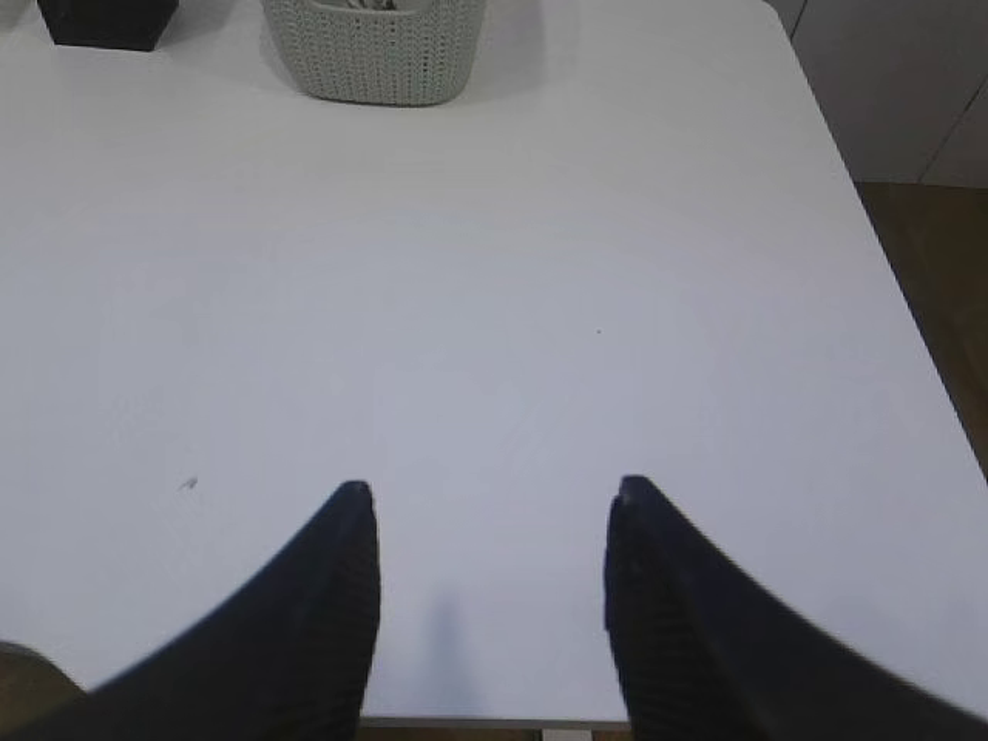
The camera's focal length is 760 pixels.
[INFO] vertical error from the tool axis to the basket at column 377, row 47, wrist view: 4.3cm up
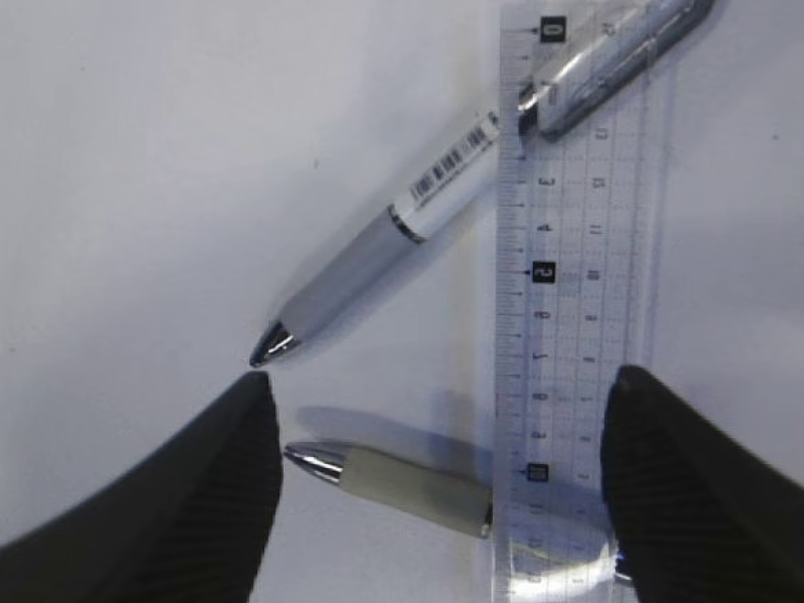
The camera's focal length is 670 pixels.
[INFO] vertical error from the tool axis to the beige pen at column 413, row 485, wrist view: 5.4cm down
